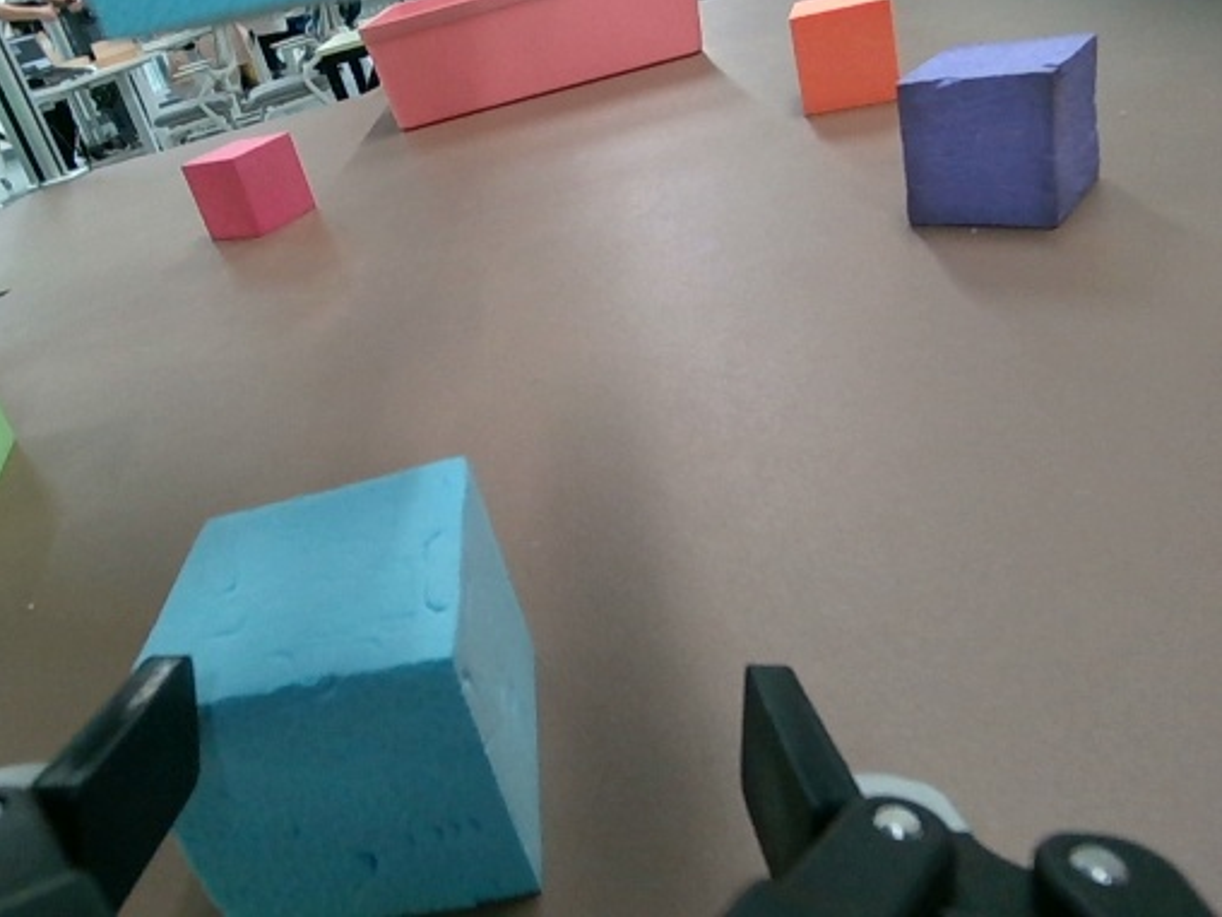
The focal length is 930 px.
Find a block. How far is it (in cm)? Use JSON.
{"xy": [1001, 135], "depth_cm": 35.6}
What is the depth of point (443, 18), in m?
0.874
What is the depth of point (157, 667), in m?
0.142
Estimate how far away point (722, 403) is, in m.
0.310
